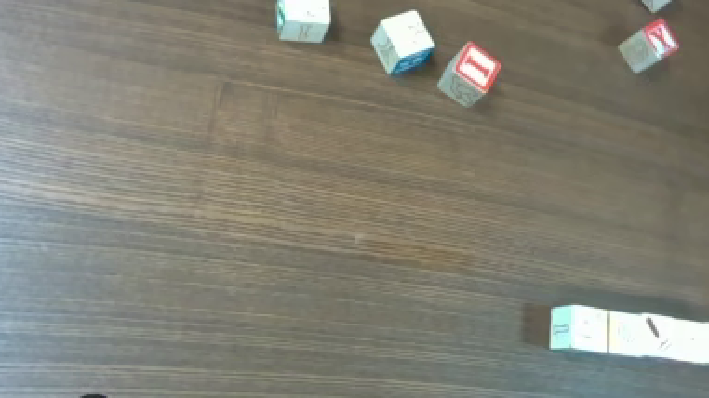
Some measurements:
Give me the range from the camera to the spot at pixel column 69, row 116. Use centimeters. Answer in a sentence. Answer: The camera sees the spot at pixel column 69, row 116 at a depth of 38.1cm.
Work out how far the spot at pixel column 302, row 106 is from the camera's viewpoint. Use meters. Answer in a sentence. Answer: The spot at pixel column 302, row 106 lies at roughly 0.421m from the camera.
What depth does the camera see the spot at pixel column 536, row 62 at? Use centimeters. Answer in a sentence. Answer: The camera is separated from the spot at pixel column 536, row 62 by 48.7cm.
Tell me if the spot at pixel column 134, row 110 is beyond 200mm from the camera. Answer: yep
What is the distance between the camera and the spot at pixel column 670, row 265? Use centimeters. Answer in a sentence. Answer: Measured from the camera, the spot at pixel column 670, row 265 is 47.1cm away.
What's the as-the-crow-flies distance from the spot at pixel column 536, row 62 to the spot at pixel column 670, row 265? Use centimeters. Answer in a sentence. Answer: The distance of the spot at pixel column 536, row 62 from the spot at pixel column 670, row 265 is about 20.1cm.
